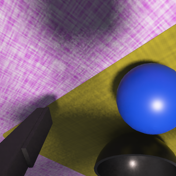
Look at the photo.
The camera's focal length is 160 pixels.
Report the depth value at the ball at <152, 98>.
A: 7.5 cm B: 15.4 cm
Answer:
A
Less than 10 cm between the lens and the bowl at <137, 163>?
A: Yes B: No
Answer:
B
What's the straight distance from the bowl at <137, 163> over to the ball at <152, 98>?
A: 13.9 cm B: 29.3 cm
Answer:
A
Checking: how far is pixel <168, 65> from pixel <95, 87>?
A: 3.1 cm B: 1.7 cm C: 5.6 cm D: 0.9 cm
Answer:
C
